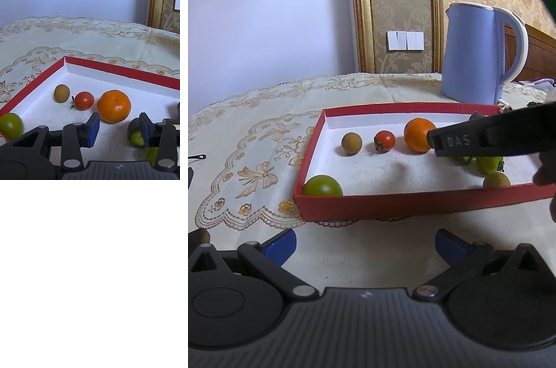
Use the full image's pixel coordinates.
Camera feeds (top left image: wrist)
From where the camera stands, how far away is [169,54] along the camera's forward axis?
361 millimetres

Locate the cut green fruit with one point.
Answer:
(135, 133)

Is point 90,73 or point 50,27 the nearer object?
point 90,73

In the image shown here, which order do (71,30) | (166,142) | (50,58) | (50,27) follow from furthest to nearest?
(50,27) > (71,30) > (50,58) > (166,142)

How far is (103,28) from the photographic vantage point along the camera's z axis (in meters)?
0.529

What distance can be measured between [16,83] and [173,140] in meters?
0.304

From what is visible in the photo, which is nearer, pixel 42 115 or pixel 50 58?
pixel 42 115

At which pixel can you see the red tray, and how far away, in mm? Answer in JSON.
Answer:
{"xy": [125, 72], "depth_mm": 260}

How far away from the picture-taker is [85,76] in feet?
0.985

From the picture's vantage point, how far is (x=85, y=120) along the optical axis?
8.66 inches

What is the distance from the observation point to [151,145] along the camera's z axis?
9.1 cm

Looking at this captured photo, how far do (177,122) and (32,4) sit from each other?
1.124 meters

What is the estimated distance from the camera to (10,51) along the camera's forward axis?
17.14 inches

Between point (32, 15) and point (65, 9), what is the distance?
268 mm

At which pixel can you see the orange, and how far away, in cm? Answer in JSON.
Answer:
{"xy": [114, 106], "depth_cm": 19.4}

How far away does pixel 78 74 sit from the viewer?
0.307 meters

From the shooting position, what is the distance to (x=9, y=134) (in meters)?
0.180

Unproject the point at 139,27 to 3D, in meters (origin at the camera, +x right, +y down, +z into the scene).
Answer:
(0.174, -0.226, 0.533)

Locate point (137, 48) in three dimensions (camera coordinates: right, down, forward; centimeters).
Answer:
(12.0, -10.5, 39.0)

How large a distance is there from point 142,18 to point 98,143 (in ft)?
2.743
